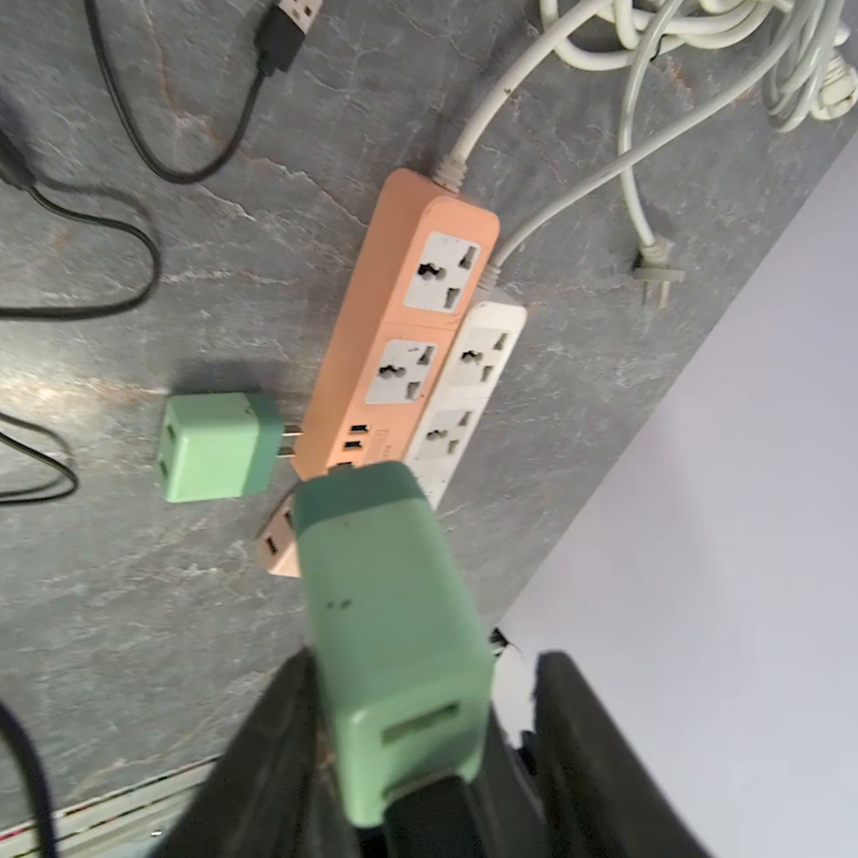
measured depth of the orange power strip seen at (x=415, y=324): 0.248 metres
the mint charger adapter vs the white power strip seen at (x=475, y=376) closest: The mint charger adapter
the mint charger adapter aperture needed: 0.025 metres
